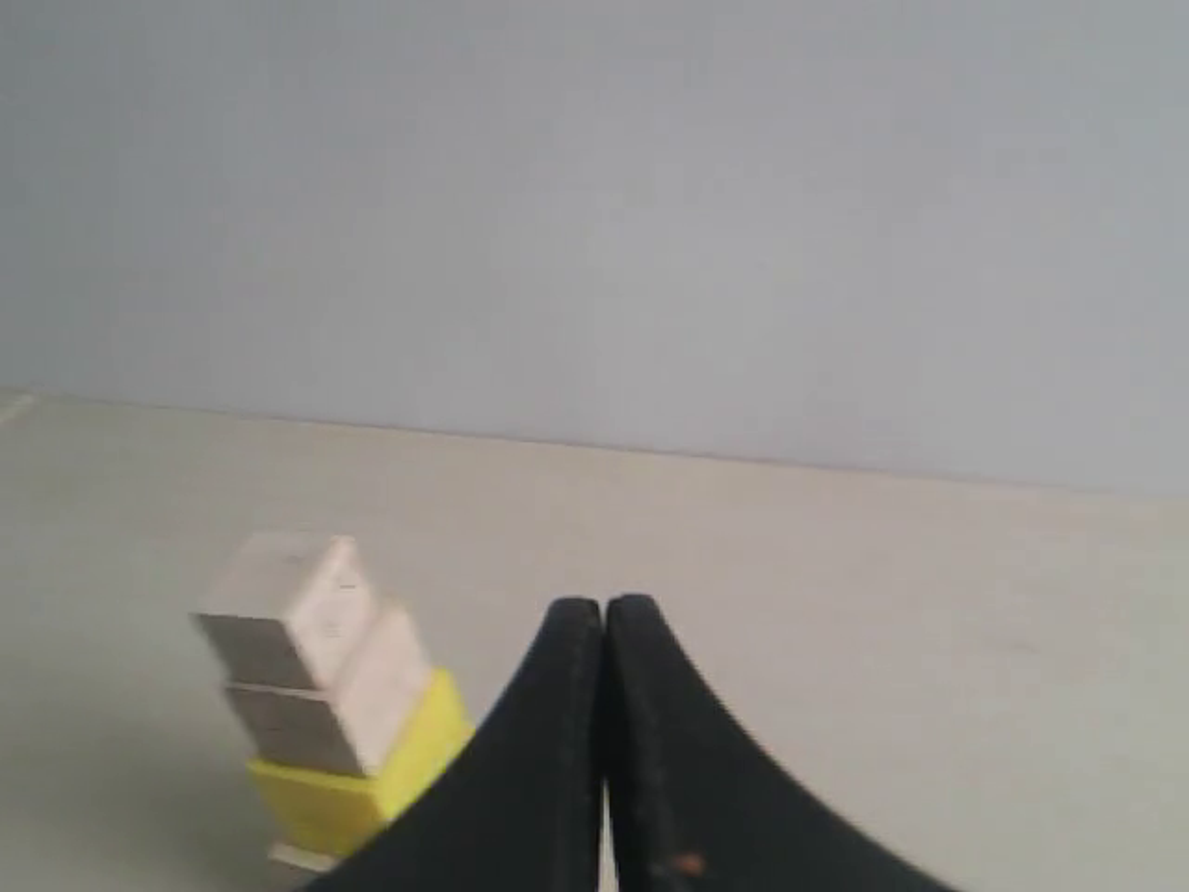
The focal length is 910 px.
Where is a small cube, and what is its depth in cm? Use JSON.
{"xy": [287, 614], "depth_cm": 31.2}
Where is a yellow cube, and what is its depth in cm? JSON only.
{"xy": [327, 813], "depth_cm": 37.1}
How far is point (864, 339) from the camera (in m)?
0.59
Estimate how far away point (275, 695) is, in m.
0.34
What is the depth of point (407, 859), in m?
0.06
